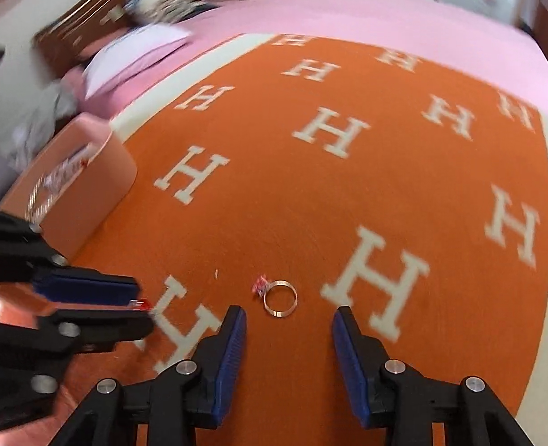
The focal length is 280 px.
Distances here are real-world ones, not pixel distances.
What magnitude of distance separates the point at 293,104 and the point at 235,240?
136 millimetres

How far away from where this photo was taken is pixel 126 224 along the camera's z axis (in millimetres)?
179

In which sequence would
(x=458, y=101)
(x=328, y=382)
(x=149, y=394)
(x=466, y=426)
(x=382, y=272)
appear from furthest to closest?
(x=458, y=101)
(x=382, y=272)
(x=328, y=382)
(x=149, y=394)
(x=466, y=426)

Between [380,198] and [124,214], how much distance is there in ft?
0.583

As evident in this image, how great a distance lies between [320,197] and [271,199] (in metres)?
0.030

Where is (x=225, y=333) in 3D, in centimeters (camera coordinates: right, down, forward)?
(-1.9, 4.2, 9.8)

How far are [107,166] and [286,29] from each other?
791 millimetres

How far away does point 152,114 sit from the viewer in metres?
0.264

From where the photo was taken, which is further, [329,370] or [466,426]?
[329,370]

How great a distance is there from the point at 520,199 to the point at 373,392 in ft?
0.576

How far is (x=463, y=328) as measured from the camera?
104 millimetres

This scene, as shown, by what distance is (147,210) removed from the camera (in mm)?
182

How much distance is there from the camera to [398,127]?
7.39 inches

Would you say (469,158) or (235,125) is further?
(235,125)

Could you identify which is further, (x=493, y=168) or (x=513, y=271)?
(x=493, y=168)

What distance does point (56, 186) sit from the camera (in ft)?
0.600

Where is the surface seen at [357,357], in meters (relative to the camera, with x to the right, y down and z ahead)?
(0.028, 0.044, 0.081)

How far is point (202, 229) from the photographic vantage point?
0.535 ft

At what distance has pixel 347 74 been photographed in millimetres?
244

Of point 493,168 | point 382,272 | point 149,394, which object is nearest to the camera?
point 149,394

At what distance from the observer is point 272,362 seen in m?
0.114

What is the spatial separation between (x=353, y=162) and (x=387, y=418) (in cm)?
15.0

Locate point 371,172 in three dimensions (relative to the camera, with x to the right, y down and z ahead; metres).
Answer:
(0.062, -0.033, 0.166)
